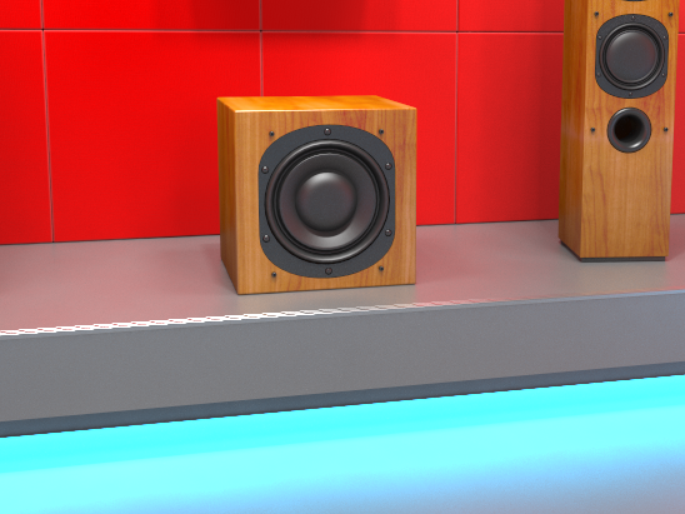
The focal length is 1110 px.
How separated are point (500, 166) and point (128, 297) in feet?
3.70

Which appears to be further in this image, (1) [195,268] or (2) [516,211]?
(2) [516,211]

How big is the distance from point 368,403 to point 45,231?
919mm

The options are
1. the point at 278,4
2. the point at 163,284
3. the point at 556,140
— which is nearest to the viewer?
the point at 163,284

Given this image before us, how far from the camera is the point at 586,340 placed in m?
2.17

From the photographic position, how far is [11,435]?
2.18m

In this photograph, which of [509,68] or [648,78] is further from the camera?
[509,68]

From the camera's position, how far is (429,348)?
2103 millimetres

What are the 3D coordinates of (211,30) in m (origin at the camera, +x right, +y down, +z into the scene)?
(-0.31, -0.54, 2.68)

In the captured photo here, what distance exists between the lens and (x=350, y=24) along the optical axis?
2.74m

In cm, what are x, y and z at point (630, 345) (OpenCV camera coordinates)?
(58, 18, 219)

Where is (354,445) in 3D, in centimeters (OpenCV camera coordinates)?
(2, 35, 209)

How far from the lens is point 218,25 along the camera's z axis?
2.67m

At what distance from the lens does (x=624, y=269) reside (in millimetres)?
2371

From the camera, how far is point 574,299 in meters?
2.14

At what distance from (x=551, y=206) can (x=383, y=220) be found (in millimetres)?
883

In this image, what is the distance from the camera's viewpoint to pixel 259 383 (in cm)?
205

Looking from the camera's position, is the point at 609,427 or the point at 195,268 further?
the point at 195,268

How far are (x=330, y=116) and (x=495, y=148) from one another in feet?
2.76

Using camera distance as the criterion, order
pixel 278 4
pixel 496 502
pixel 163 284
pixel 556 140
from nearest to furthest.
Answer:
pixel 496 502 < pixel 163 284 < pixel 278 4 < pixel 556 140

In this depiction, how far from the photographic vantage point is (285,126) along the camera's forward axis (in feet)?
7.02

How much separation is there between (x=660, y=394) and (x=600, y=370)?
0.15m

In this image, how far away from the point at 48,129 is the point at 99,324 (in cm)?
82
